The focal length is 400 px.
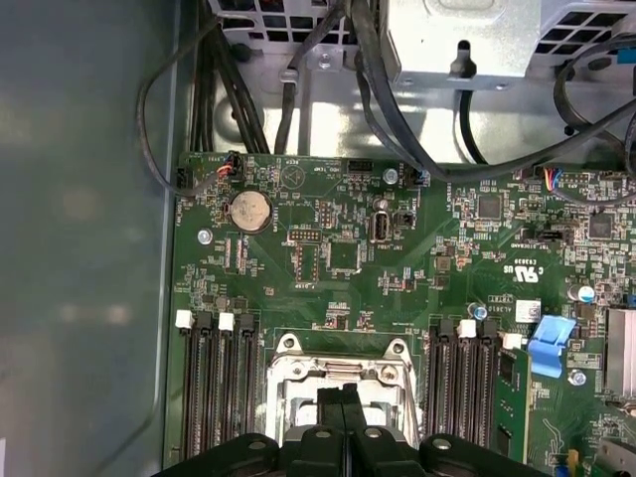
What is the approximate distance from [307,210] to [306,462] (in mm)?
132

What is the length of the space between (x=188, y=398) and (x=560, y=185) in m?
0.221

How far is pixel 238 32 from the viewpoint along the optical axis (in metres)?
0.203

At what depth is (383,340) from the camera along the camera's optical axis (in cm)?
20.2

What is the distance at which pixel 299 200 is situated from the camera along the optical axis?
8.04 inches

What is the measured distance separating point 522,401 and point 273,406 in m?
0.116

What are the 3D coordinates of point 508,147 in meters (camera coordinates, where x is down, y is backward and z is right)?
(-0.053, -0.217, 0.106)

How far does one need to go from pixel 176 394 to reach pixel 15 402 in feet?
0.334

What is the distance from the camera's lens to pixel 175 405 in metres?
0.200

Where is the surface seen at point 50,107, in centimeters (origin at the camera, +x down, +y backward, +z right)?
(-3.9, -11.4, -7.8)

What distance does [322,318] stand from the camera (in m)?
0.203

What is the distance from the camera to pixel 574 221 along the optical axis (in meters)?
0.201

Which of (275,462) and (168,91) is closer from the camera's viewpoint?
(275,462)

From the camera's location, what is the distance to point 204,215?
8.06 inches

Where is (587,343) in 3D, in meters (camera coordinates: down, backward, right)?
(0.052, -0.201, 0.140)

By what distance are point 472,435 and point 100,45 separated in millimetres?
235

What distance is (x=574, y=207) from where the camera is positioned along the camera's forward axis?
0.203m

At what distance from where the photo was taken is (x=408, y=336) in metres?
0.202

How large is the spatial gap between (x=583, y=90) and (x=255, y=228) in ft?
0.647

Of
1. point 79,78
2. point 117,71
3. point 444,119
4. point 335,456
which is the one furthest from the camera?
point 444,119

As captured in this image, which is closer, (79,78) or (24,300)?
(24,300)

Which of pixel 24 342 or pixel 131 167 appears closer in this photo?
pixel 24 342

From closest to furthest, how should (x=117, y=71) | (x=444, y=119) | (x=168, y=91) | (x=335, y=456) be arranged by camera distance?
(x=335, y=456)
(x=117, y=71)
(x=168, y=91)
(x=444, y=119)
